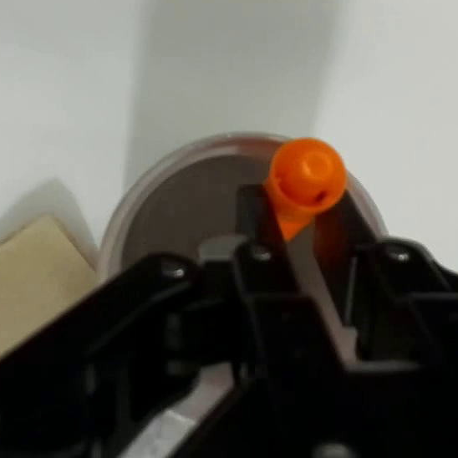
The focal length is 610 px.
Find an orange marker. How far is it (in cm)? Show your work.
Location: (306, 175)
Opposite edges: (272, 203), (337, 152)
Apparent size = sqrt((337 - 272)^2 + (203 - 152)^2) = 83 px
Actual size ≈ 2.1 cm
Depth = focal length * actual size / apparent size = 610 * 2.1 / 83 = 15.4 cm
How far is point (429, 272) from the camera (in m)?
0.12
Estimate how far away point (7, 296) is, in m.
0.28
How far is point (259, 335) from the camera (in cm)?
9.4
